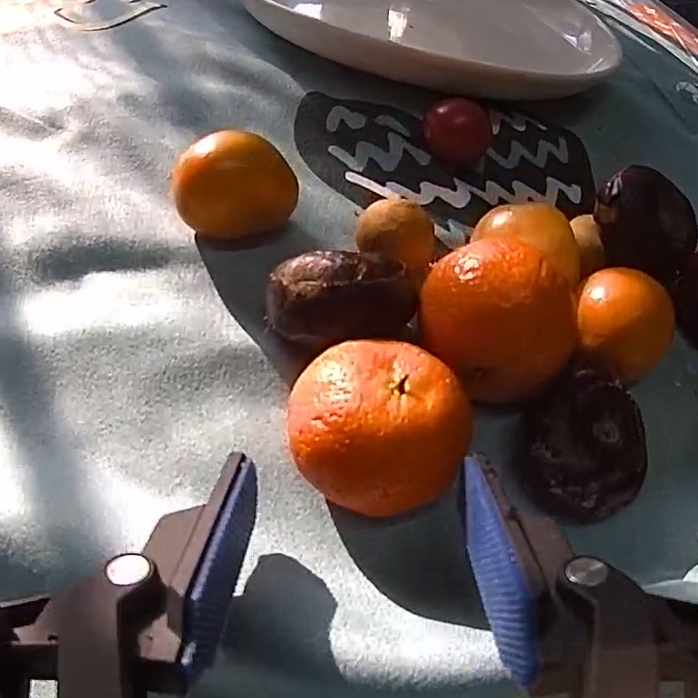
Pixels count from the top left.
Query: Depth reading at the bright orange at column 380, row 438?
Result: About 119 mm.
Query: what depth is the lone orange at column 232, row 183 at
Result: About 169 mm.
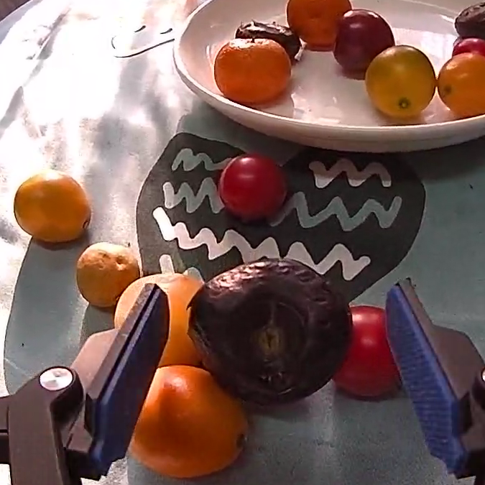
Query: Depth reading at the dark wrinkled fruit at column 270, row 340?
Result: About 118 mm.
Query: what depth is the red fruit at column 251, row 186 at
Result: About 198 mm.
